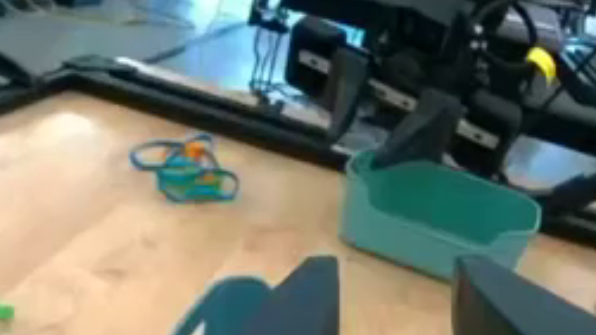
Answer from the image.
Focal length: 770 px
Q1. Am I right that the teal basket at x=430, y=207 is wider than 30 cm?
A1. No

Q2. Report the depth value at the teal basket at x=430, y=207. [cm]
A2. 67.7

